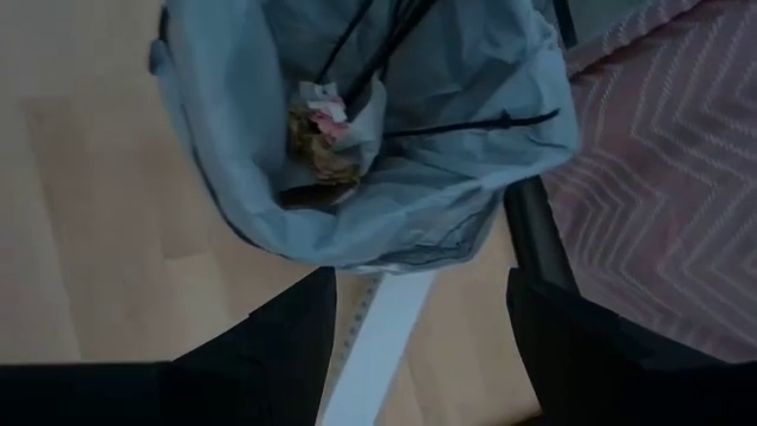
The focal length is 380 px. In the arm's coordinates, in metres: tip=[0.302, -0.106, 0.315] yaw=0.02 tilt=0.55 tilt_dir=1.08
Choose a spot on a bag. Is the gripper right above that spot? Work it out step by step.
Bag: pixel (474, 71)
Going straight down, the gripper lands at: (307, 264)
Error right in the picture ≈ 0.097 m
Error up in the picture ≈ 0.141 m
Picture right, in the arm's axes = (cos(yaw), sin(yaw)) = (cos(0.02), sin(0.02)) = (1.000, 0.020)
Picture up, in the arm's axes = (-sin(yaw), cos(yaw)) = (-0.020, 1.000)
Move = error right * picture right + error up * picture up = 0.097 * (1.000, 0.020) + 0.141 * (-0.020, 1.000) = (0.094, 0.143) m
New position = tip + move = (0.302, -0.106) + (0.094, 0.143) = (0.396, 0.037) m
Length of the move = sqrt(0.094^2 + 0.143^2) = 0.171 m
Lined up (within 0.02 m)? 0.171 >= 0.02, so no
